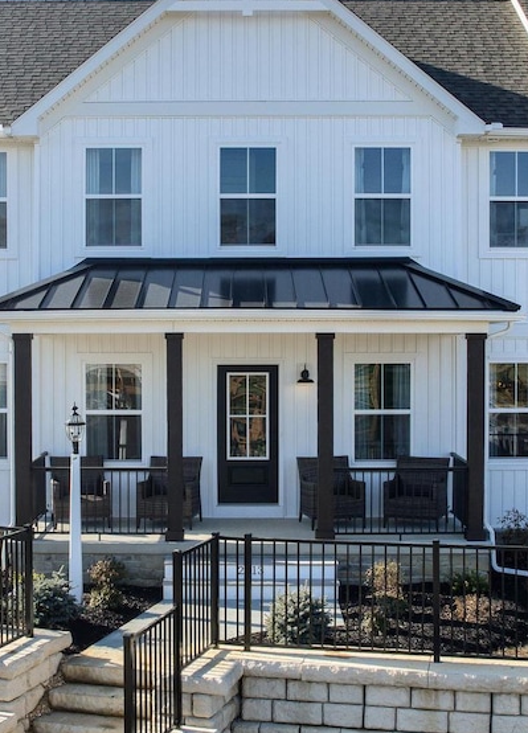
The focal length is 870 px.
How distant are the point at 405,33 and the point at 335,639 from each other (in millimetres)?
11329

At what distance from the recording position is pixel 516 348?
44.5 ft

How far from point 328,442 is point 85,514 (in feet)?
11.8

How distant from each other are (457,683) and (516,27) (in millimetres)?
12404

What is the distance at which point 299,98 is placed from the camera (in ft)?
43.5

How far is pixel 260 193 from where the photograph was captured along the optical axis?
13.3 meters

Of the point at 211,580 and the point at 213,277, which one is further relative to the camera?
the point at 213,277

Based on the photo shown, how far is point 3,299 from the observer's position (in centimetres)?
1191

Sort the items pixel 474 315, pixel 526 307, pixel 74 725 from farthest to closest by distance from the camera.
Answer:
pixel 526 307 > pixel 474 315 > pixel 74 725

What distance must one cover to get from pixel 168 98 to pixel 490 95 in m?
5.10

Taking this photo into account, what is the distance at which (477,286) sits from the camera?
1355cm

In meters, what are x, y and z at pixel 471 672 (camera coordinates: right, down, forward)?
(1.77, 2.62, 7.51)

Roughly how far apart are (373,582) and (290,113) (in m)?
7.28

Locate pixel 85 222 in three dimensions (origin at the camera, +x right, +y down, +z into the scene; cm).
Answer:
(-274, -220, 1326)

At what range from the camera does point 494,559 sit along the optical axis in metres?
11.5

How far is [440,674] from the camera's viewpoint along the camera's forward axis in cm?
749

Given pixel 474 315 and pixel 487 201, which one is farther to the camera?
pixel 487 201

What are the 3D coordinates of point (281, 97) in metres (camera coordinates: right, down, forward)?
(0.25, -4.07, 13.23)

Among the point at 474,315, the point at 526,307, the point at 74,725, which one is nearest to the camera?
the point at 74,725

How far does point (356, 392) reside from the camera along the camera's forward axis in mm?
13363

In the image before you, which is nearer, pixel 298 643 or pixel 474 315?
pixel 298 643

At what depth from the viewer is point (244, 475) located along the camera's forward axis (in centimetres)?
1321

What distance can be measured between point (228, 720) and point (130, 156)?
868cm
